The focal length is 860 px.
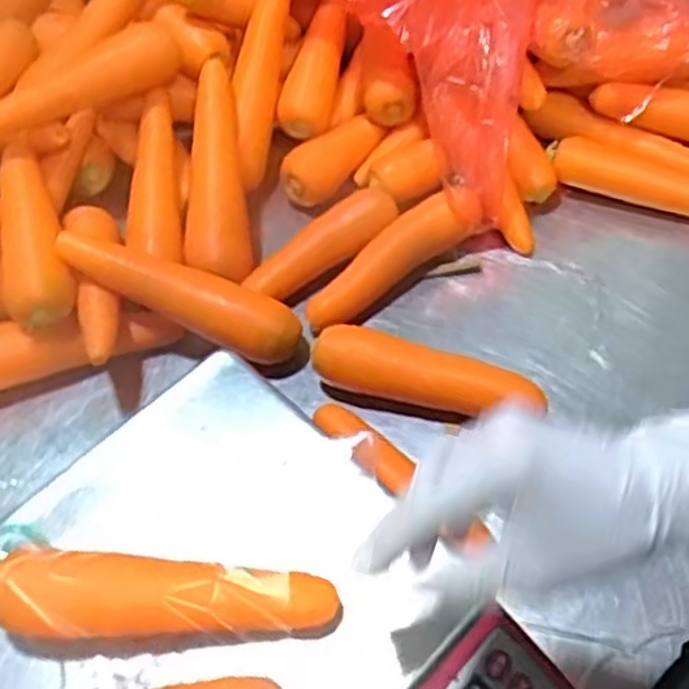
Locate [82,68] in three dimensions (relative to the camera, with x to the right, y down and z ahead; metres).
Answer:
(-0.200, -0.213, 0.664)

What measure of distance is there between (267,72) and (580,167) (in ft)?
0.936

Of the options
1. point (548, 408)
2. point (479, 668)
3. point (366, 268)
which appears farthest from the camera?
point (366, 268)

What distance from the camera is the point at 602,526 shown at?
326 millimetres

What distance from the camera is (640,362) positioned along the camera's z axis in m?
0.634

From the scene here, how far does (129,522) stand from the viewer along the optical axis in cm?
48.1

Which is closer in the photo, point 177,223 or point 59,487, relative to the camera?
point 59,487

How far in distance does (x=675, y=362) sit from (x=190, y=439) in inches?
14.26

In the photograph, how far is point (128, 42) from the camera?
67.4 cm

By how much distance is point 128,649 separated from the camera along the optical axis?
43.9 centimetres

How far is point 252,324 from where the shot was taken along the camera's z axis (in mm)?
633

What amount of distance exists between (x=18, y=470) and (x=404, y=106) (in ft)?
1.361

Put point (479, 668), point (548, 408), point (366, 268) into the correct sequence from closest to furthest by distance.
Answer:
point (479, 668) → point (548, 408) → point (366, 268)

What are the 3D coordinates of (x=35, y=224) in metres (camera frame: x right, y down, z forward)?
(-0.223, -0.088, 0.639)

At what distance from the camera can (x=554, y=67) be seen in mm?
692

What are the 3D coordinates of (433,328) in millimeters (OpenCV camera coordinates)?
(70, -13, 668)

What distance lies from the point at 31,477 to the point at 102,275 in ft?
0.485

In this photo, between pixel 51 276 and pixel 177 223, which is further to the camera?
pixel 177 223

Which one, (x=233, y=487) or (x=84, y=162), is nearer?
(x=233, y=487)

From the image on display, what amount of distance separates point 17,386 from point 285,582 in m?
0.311

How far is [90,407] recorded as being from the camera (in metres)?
0.660

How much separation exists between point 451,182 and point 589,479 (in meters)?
0.390

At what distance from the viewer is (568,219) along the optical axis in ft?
2.363
